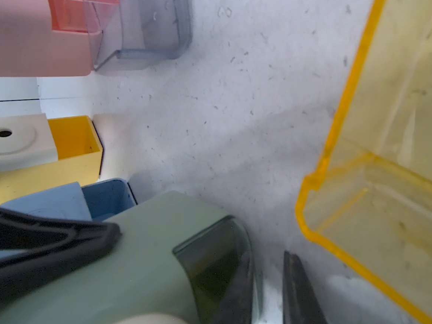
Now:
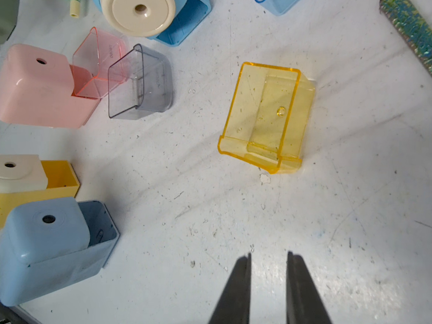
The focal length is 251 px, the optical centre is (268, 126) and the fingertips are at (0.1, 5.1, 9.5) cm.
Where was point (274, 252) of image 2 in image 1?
out of view
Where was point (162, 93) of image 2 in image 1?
[173, 20]
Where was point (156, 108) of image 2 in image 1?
[164, 51]
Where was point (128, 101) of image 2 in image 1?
[116, 38]
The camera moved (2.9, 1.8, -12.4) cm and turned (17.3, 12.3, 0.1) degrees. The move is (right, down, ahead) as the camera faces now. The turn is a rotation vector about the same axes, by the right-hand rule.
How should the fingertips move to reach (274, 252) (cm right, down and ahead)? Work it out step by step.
Match in image 1: out of view, so can't triangulate
Estimated depth ≈ 17.6 cm
Right of the camera ≈ 0.4 cm
Down from the camera ≈ 8.3 cm
Offset = (right, down, depth) - fingertips = (0.4, 8.3, 17.6) - (0.1, 5.1, 9.5) = (0.3, 3.2, 8.1) cm
Between the fingers? no
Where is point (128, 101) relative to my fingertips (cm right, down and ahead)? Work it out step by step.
Match in image 1: (116, 38)
Lens distortion: small
Corrected for the turn = (116, 38) rotated by (-17.3, -12.3, -0.1) degrees = (43, 110)
Shift in x = 43 - 128 = -85 px
Pixels from centre = 43 - 268 = -225 px
Depth = (focal length · move right - pixels from centre · move ahead) / shift = (251 · 2.9 - (-225) · (-12.4)) / (-85) = (727.9 - 2790) / (-85) = -2062.1 / (-85) = 24.3 cm
Right of the camera ≈ -13.7 cm
Down from the camera ≈ -2.3 cm
Offset = (right, down, depth) - fingertips = (-13.7, -2.3, 24.3) - (0.1, 5.1, 9.5) = (-13.8, -7.4, 14.8) cm
Between the fingers? no
